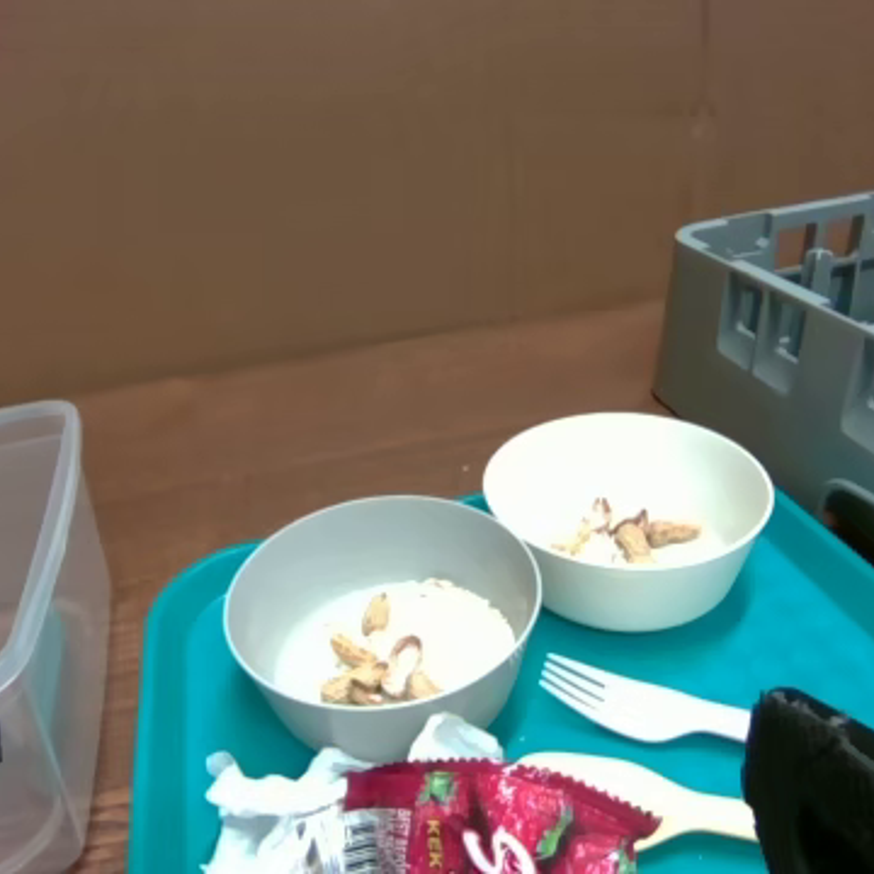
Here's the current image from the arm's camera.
Prompt: If the hand keeps moving straight where it points, how far until the fingertips are level with the teal serving tray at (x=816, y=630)? Answer in centimeters.
Response: ~18.2 cm.

Prompt: How far the fingers are from the small white bowl at (x=639, y=460)? Answer in centimeters.
Response: ~33.4 cm.

Prompt: Measure the sideways offset of the teal serving tray from the jaws. Answer in centimeters.
Response: Right by 18.0 cm.

